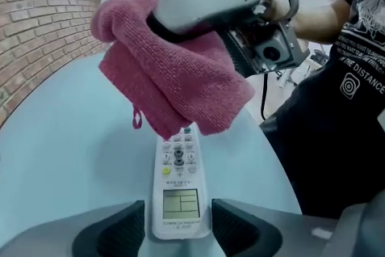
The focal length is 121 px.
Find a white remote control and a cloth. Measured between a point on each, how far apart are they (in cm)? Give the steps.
White remote control: pixel (181, 188), depth ~ 10.7 cm
Cloth: pixel (174, 74), depth ~ 6.6 cm
Gap across the image ~ 8.3 cm
Depth gap = 10.7 - 6.6 = 4.1 cm
Straight-line distance = sqrt(gap across the image**2 + depth gap**2) = sqrt(8.3**2 + 4.1**2) = 9.3 cm
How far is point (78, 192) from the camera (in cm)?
11.3
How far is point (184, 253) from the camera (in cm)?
8.4
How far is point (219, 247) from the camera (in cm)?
8.6
